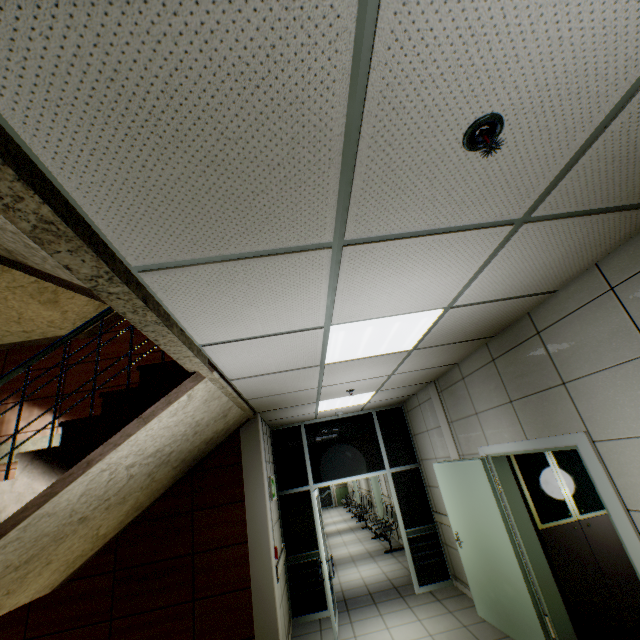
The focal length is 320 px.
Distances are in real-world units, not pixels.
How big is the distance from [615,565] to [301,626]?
15.5 feet

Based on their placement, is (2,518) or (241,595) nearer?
(2,518)

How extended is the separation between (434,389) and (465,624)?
127 inches

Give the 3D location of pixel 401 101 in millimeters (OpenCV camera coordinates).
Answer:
(256, -687, 1006)

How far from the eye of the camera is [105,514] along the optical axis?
11.2 ft

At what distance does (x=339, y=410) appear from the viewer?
21.1 feet

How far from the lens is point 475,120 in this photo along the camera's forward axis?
1113 mm

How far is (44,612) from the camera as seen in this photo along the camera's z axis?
13.1ft

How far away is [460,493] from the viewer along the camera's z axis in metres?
4.71

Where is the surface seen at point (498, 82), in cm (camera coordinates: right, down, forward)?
(56, -75, 101)

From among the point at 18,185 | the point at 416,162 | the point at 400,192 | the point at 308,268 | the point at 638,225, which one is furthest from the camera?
the point at 638,225

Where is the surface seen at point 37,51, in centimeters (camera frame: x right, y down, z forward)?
(-66, -63, 75)

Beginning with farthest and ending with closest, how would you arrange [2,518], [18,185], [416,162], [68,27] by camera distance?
1. [2,518]
2. [416,162]
3. [18,185]
4. [68,27]

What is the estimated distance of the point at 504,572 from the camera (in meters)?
3.95

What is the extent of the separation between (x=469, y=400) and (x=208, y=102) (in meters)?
4.57

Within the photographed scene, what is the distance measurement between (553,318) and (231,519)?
15.2 ft

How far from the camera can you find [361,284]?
2004mm

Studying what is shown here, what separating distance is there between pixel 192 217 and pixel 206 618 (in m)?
5.07

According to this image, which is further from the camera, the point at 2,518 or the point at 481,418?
the point at 481,418

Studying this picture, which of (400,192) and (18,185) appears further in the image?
(400,192)

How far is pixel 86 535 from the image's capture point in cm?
346

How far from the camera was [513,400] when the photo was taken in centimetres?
351

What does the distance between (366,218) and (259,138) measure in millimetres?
607
